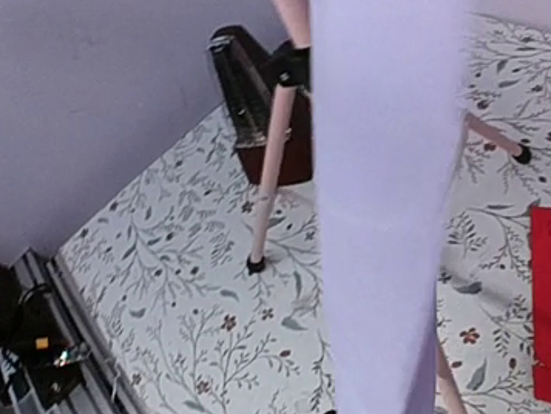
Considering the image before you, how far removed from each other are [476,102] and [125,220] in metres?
0.516

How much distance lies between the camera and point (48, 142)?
784 mm

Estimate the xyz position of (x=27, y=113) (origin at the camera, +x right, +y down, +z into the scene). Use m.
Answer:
(-0.385, -0.134, 0.742)

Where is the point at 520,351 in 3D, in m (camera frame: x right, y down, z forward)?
(0.206, 0.128, 0.407)

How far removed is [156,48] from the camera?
826mm

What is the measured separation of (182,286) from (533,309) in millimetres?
395

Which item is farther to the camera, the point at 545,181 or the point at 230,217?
the point at 230,217

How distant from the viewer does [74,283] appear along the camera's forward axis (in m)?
0.720

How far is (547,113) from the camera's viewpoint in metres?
0.554

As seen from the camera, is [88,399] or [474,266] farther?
[88,399]

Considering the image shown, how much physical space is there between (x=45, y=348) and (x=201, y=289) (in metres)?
0.228

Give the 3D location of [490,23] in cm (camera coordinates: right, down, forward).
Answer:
(31.5, -27.0, 70.1)

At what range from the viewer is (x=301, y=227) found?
0.606 meters

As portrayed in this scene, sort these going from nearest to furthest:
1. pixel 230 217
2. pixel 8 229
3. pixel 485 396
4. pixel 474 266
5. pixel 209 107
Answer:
pixel 485 396, pixel 474 266, pixel 230 217, pixel 8 229, pixel 209 107

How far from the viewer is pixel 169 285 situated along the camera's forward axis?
640 millimetres

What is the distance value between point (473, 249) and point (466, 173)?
102 mm

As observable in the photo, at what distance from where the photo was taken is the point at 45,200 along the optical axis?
81.9cm

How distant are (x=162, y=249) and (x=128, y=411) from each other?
0.223 metres

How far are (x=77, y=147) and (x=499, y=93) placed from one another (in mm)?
641

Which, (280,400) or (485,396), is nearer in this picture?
(485,396)

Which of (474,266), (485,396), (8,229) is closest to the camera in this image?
(485,396)

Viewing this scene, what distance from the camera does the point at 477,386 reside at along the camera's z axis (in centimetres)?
40.7

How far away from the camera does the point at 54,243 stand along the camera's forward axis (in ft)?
2.812
